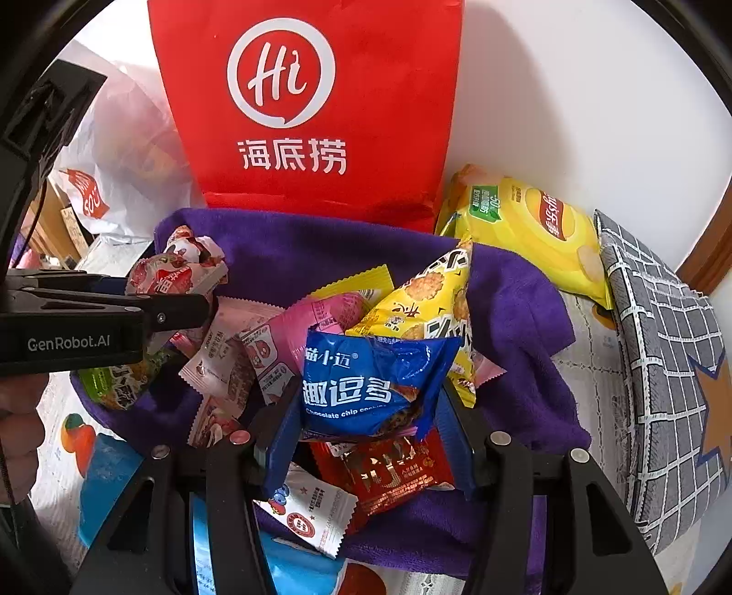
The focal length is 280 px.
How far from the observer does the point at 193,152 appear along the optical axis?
0.18 meters

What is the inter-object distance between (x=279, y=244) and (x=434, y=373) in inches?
7.18

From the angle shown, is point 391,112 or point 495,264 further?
point 495,264

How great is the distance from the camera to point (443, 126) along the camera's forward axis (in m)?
0.13

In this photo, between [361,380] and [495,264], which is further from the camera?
[495,264]

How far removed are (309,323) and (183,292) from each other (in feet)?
0.25

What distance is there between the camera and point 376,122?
14.3 cm

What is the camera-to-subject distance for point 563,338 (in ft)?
0.54

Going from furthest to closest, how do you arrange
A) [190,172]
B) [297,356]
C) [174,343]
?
1. [190,172]
2. [174,343]
3. [297,356]

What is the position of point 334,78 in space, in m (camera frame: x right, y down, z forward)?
(-0.022, -0.137, 0.123)

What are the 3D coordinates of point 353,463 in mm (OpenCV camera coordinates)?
(-9, 75, 124)

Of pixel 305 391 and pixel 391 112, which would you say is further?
pixel 391 112

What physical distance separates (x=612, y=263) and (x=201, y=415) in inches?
13.23

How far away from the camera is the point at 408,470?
0.12 meters

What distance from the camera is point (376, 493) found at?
11.7 centimetres

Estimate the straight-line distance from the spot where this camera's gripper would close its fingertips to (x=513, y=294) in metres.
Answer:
0.11

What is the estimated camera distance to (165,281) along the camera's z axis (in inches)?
5.01

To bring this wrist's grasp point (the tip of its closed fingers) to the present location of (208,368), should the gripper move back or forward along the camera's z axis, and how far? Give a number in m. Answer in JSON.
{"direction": "forward", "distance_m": 0.030}

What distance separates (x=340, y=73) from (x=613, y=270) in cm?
25.4

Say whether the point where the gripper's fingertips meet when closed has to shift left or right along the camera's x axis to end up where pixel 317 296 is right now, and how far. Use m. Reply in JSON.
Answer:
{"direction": "left", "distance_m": 0.029}

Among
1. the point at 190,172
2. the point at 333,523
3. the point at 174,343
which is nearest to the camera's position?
the point at 333,523

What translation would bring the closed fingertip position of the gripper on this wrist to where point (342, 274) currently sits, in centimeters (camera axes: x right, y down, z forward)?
(-2.4, -6.5, 9.0)

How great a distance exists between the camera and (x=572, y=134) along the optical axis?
0.19 meters

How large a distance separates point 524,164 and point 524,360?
0.22 metres

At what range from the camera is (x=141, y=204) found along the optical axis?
20.8cm

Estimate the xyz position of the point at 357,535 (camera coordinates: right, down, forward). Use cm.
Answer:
(-0.7, 10.6, 10.2)

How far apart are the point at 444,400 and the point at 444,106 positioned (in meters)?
0.15
